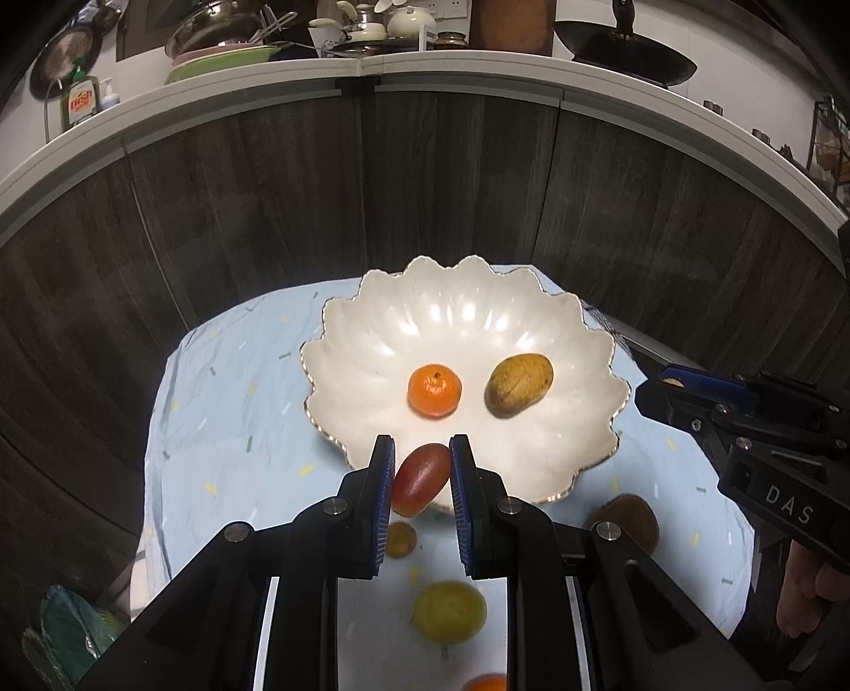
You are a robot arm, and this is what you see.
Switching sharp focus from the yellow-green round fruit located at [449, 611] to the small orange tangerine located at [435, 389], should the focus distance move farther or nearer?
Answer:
Farther.
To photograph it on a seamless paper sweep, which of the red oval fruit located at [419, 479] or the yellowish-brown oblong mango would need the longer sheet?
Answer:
The yellowish-brown oblong mango.
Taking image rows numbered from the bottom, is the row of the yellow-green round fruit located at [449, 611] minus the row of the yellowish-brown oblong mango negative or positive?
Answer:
Negative.
